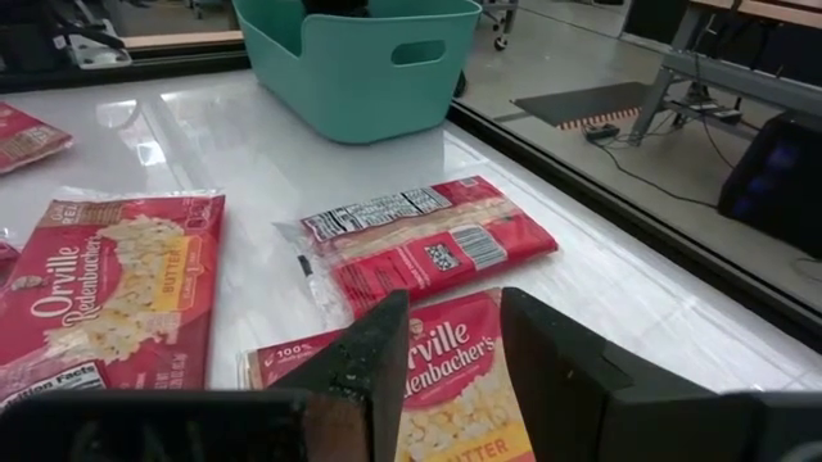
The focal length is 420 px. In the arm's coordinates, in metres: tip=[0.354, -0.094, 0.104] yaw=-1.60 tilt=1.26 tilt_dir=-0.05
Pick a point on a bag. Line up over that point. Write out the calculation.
Bag: at (450, 374)
Going straight down, the gripper lands: below the picture
Error right in the picture ≈ 0.014 m
Error up in the picture ≈ 0.041 m
Picture right, in the arm's axes = (cos(yaw), sin(yaw)) = (cos(-1.60), sin(-1.60)) = (-0.029, -1.000)
Picture up, in the arm's axes = (-sin(yaw), cos(yaw)) = (1.000, -0.029)
Move = error right × picture right + error up × picture up = 0.014 × (-0.029, -1.000) + 0.041 × (1.000, -0.029) = (0.041, -0.015) m
Target = tip + move = (0.354, -0.094) + (0.041, -0.015) = (0.395, -0.109) m
Distance to move = √(0.041² + (-0.015)²) = 0.044 m
Lined up already (within 0.02 m)? 0.044 ≥ 0.02, so no
